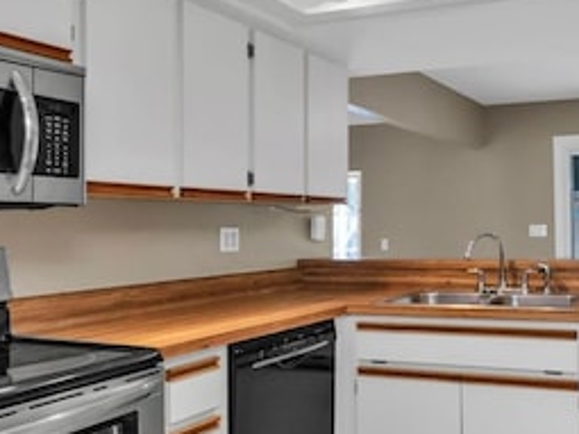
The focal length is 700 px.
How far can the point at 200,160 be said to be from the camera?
2.72 m

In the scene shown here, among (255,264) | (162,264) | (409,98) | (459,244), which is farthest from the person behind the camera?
(459,244)

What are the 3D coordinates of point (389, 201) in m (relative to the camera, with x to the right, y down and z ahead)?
(1.01, -0.16, 6.95)

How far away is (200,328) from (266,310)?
0.48 m

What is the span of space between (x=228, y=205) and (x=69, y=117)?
1.26 metres

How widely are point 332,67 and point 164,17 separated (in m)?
1.13

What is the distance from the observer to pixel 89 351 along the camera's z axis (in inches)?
80.1

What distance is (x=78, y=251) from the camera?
8.67ft

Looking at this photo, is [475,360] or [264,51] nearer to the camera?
[475,360]

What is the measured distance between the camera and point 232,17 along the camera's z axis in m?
2.89

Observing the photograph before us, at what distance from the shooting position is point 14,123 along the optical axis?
6.74ft

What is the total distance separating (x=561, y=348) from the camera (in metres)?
2.35

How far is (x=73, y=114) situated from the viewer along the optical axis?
2208 mm

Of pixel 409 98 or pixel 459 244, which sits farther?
pixel 459 244

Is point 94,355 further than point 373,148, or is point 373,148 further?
point 373,148

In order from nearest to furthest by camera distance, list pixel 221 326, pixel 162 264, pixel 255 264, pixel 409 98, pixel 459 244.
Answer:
pixel 221 326 → pixel 162 264 → pixel 255 264 → pixel 409 98 → pixel 459 244

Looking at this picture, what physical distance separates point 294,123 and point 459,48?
860mm

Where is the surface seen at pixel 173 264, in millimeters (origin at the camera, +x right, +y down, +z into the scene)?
(-440, 195, 3062)

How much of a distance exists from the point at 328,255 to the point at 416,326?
139 centimetres

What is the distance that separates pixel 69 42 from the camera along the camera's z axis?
2.26 meters

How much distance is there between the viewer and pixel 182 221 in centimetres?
312

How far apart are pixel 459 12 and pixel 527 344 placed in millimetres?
1338

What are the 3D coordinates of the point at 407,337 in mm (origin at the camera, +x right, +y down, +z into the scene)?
(463, 468, 2694)
